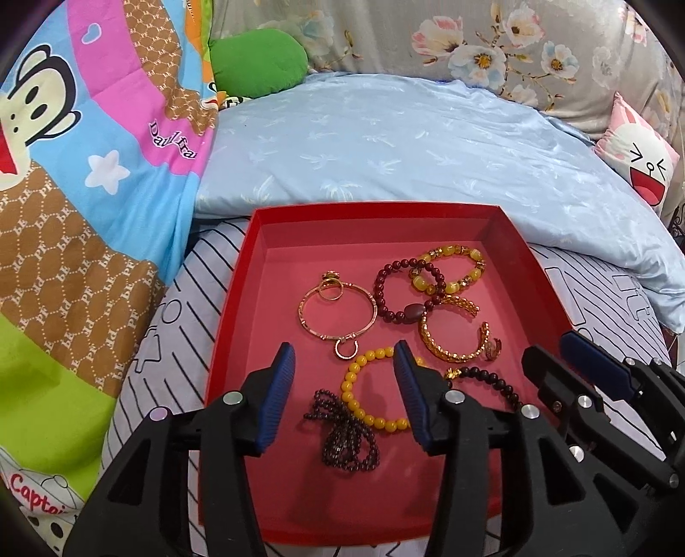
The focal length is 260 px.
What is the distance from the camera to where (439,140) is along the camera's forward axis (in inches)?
13.97

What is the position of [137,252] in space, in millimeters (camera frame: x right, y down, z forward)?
(-220, -28, 220)

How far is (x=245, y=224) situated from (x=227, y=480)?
273mm

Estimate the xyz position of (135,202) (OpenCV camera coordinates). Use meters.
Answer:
(-0.250, -0.091, 0.237)

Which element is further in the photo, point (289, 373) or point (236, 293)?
point (236, 293)

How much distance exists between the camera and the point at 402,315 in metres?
0.19

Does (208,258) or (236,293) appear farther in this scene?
(208,258)

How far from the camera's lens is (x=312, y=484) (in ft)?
0.41

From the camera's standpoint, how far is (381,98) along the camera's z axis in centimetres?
53.5

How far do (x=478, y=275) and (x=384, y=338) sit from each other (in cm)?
11.1

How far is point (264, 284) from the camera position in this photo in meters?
0.23

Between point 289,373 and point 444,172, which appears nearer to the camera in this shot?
point 289,373

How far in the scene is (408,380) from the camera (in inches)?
3.55

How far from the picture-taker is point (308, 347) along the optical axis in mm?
188

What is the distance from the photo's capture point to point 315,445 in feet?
0.47

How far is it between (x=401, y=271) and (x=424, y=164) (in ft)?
0.52

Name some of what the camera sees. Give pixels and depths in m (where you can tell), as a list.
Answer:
- green cushion (259, 64): 0.558 m
- light-blue quilt (407, 146): 0.333 m
- cartoon-monkey blanket (86, 193)

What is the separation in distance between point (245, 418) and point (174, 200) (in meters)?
0.29
